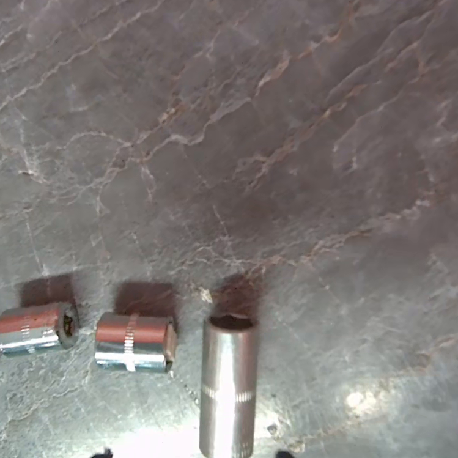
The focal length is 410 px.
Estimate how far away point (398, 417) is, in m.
0.151
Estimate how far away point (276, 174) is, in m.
0.146
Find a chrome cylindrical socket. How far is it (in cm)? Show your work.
Position in the image: (231, 332)
Endpoints: (201, 389), (256, 391)
Apparent span = √((256 − 201)² + (391 − 389)²) = 55 px
Actual span ≈ 1.9 cm
Distance = focal length × actual span ÷ apparent span = 410 × 1.9 ÷ 55 = 14.2 cm
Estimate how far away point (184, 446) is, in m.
0.166
